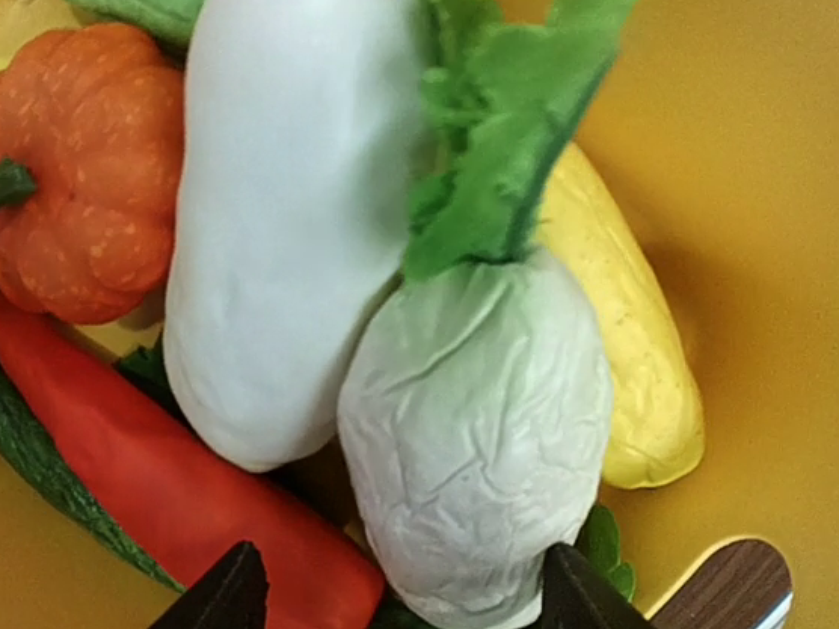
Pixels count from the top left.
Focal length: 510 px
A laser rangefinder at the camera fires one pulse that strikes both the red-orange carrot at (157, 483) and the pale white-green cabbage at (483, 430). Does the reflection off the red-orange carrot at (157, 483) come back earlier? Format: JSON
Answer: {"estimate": "no"}
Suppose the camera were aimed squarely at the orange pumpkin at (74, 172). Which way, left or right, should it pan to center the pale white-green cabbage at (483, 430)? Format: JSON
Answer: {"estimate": "right"}
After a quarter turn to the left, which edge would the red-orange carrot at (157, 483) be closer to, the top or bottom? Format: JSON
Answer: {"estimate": "bottom"}
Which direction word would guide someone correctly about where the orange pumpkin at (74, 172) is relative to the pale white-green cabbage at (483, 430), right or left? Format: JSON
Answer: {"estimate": "left"}
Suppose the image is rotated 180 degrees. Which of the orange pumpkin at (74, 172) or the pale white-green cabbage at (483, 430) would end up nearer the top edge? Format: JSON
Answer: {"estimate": "the pale white-green cabbage"}
